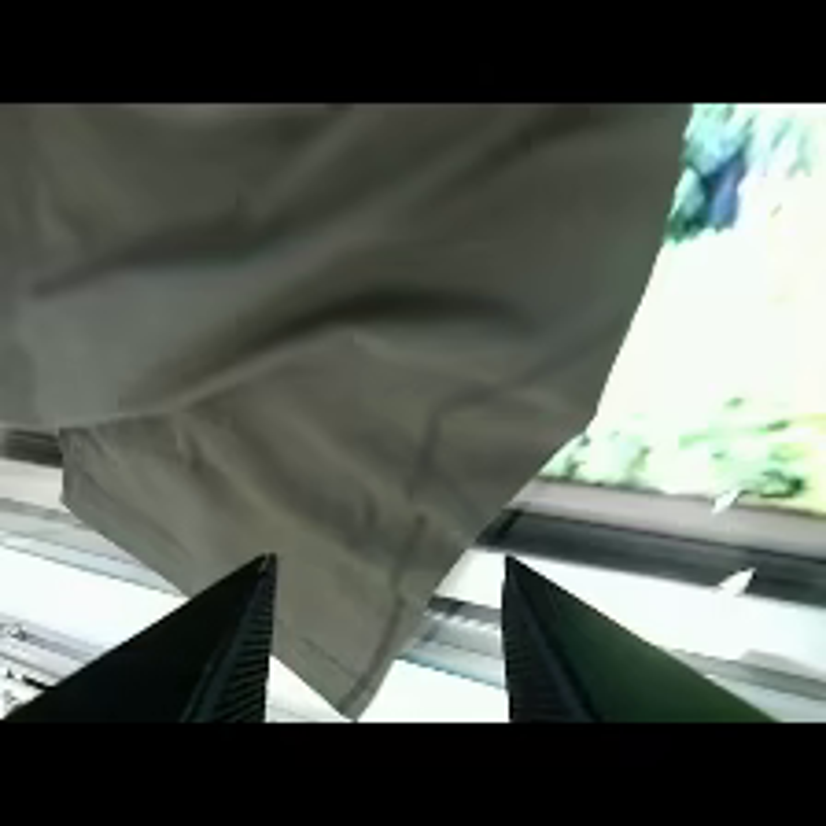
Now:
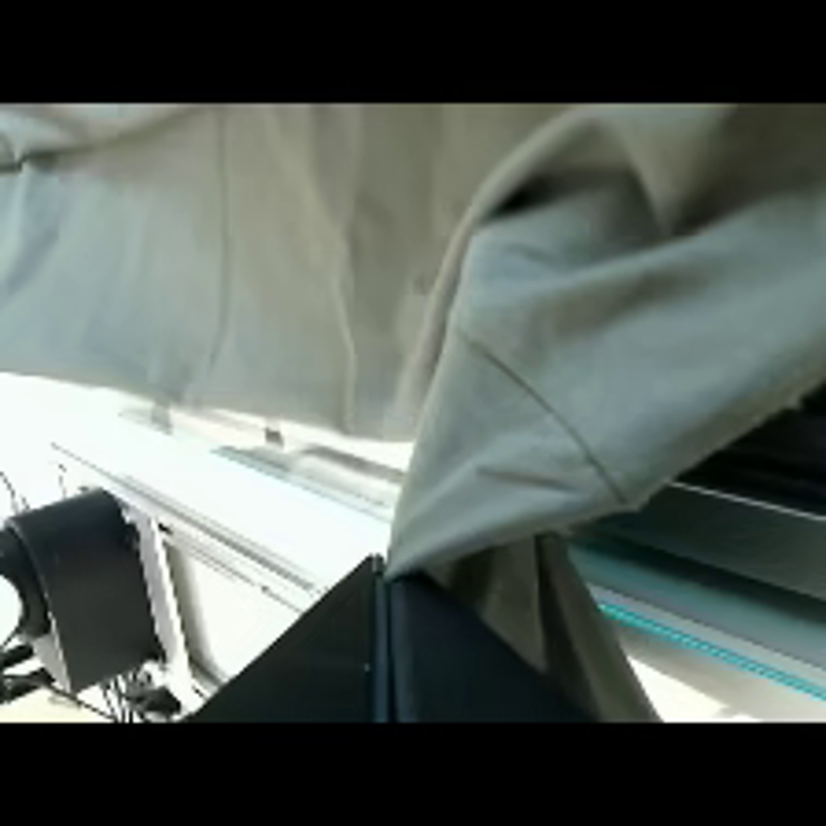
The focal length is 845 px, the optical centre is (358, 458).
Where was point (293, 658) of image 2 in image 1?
on the gripper
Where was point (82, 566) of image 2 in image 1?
out of view
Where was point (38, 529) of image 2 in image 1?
out of view
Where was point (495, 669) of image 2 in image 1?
on the gripper
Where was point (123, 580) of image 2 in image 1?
out of view
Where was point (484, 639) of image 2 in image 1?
on the gripper
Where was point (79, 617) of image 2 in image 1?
out of view
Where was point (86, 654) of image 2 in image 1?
out of view
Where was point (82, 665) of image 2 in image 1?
out of view
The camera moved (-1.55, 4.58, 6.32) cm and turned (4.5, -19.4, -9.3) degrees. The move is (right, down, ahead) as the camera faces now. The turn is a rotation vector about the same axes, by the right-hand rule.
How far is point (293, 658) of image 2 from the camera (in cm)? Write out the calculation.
Match in image 1: it moves with the camera, so can't triangulate
Depth by eye ≈ 14.0 cm
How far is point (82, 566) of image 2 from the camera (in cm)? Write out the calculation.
Match in image 1: out of view, so can't triangulate
Depth by eye ≈ 61.2 cm
